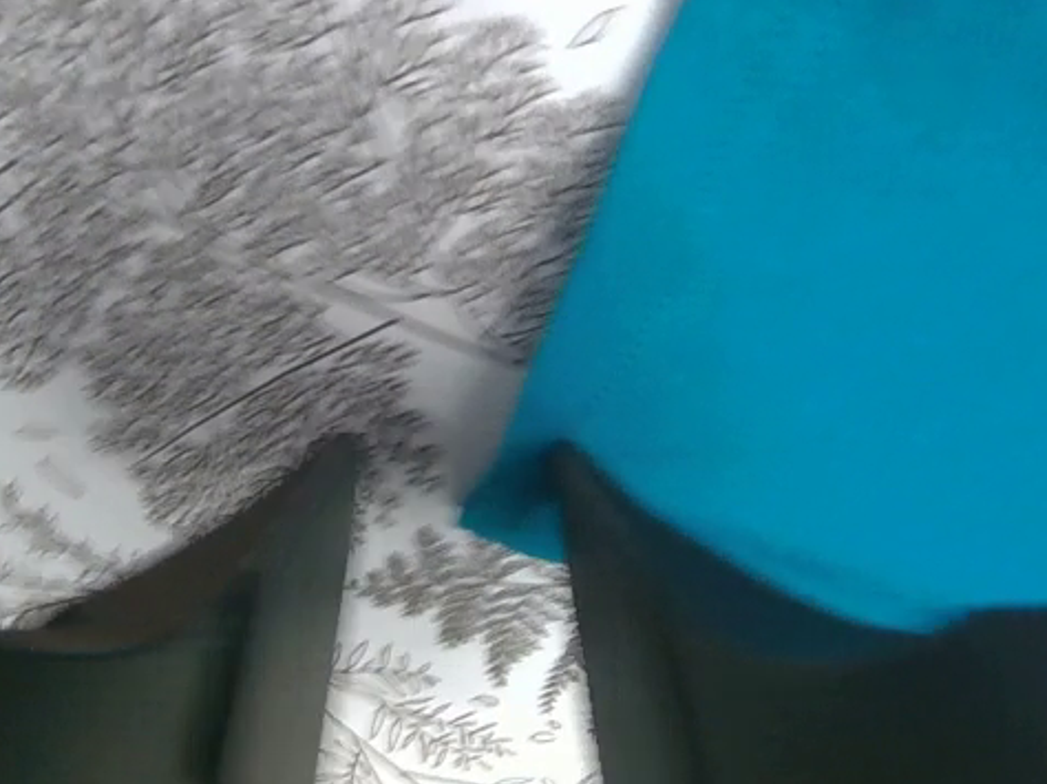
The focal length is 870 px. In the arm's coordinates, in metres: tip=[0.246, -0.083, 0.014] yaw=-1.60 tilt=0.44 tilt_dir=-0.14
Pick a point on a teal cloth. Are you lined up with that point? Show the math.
Teal cloth: pixel (864, 334)
Spot straight below the gripper: (449, 450)
Gap right in the picture: about 0.068 m
Gap up in the picture: about 0.022 m
Picture right, in the arm's axes = (cos(yaw), sin(yaw)) = (cos(-1.60), sin(-1.60)) = (-0.029, -1.000)
Picture up, in the arm's axes = (-sin(yaw), cos(yaw)) = (1.000, -0.029)
Move = gap right * picture right + gap up * picture up = 0.068 * (-0.029, -1.000) + 0.022 * (1.000, -0.029) = (0.020, -0.069) m
Goal = tip + move = (0.246, -0.083) + (0.020, -0.069) = (0.266, -0.152) m
Distance to move = sqrt(0.020^2 + (-0.069)^2) = 0.072 m
Lined up (within 0.02 m)? 0.072 >= 0.02, so no
